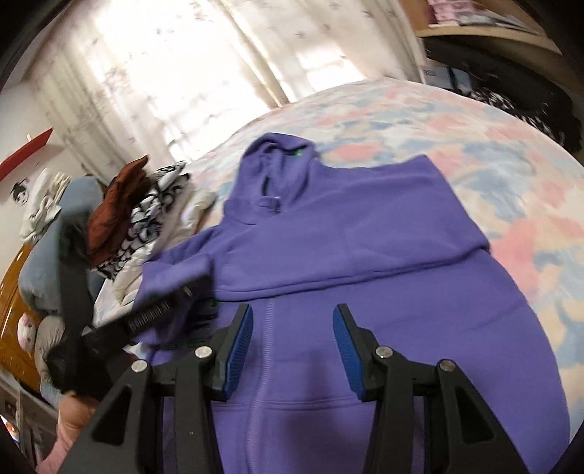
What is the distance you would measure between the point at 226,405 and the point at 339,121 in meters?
0.679

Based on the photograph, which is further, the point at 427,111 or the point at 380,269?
the point at 427,111

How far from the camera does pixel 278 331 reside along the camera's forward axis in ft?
0.721

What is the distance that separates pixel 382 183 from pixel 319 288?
0.574ft

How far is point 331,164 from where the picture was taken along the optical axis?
420mm

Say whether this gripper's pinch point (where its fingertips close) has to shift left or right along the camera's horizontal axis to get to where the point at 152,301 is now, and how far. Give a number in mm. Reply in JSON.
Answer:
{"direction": "left", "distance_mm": 92}

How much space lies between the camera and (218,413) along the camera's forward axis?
6.64 inches

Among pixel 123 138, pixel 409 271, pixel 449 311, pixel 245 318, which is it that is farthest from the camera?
pixel 123 138

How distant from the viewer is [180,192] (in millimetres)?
468

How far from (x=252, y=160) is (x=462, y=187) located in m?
0.456

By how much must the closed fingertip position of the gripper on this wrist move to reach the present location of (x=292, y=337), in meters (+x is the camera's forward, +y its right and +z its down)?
(0.079, -0.001, 0.048)

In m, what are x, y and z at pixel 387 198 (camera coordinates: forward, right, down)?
(0.276, 0.127, -0.070)

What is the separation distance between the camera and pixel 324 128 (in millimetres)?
563

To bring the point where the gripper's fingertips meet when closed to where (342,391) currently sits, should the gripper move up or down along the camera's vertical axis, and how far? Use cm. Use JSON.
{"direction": "down", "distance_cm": 7.4}

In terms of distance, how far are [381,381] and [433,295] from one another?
0.459 ft

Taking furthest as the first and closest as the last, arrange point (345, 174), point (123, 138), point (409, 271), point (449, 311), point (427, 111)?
point (123, 138) → point (427, 111) → point (345, 174) → point (409, 271) → point (449, 311)

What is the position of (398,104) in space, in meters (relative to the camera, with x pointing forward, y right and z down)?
(0.487, 0.300, -0.417)

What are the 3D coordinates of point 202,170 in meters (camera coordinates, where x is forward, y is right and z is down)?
(0.845, -0.380, -0.337)

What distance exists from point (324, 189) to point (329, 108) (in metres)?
0.531

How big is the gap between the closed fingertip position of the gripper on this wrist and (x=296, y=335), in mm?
91

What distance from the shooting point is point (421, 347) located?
0.144 m

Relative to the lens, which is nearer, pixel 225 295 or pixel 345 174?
pixel 225 295

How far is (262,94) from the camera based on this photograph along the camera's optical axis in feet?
3.442

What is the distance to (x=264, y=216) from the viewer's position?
1.259ft

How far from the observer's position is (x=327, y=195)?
12.84 inches

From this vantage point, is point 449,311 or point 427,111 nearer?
point 449,311

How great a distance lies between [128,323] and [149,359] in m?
0.233
